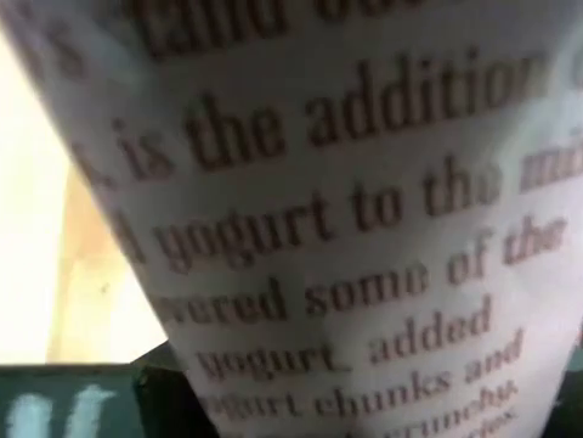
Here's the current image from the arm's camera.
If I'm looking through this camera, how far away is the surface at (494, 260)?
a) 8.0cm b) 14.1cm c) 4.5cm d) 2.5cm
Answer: c
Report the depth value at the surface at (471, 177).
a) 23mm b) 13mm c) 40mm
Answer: c
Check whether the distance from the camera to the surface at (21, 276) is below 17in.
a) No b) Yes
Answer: b
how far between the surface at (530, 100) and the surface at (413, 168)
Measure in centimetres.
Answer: 1.3cm
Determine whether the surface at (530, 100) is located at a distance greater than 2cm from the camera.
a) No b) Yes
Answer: b
